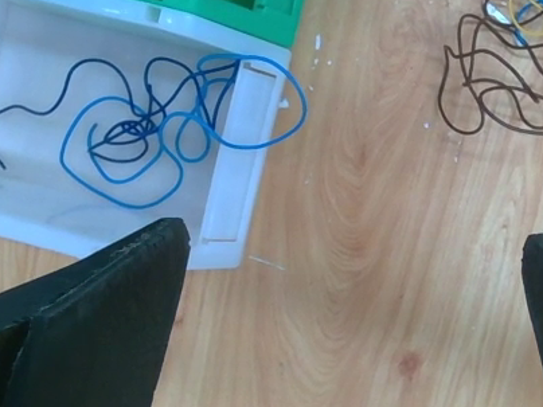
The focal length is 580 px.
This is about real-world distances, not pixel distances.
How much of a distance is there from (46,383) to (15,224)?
0.210m

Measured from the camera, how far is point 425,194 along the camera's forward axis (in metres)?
0.331

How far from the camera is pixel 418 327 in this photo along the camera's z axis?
341mm

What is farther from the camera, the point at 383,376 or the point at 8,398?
the point at 383,376

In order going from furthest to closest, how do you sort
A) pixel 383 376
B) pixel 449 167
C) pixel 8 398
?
pixel 383 376, pixel 449 167, pixel 8 398

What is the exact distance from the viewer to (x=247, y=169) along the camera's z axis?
30.7cm

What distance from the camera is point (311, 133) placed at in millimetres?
337

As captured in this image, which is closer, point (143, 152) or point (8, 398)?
point (8, 398)

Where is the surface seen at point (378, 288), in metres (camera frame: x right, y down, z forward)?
(0.064, 0.050, 0.342)

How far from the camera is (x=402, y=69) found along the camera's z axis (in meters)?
0.323

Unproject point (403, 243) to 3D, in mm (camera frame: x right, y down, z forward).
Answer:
(79, 24, 336)

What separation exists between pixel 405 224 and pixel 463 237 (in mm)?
35

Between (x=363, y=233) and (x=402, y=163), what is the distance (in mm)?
47

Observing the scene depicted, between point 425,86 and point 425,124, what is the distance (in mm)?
22

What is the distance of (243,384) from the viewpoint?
1.190 feet

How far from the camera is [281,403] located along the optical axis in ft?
1.183

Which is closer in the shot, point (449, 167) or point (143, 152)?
point (449, 167)

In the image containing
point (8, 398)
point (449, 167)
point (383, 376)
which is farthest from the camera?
point (383, 376)

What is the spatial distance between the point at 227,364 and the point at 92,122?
0.538 ft

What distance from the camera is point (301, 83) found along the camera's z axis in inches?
13.14

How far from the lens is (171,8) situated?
10.27 inches

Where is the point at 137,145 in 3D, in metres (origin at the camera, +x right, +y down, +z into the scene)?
(-0.076, -0.034, 0.350)

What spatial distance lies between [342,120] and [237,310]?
0.130 metres
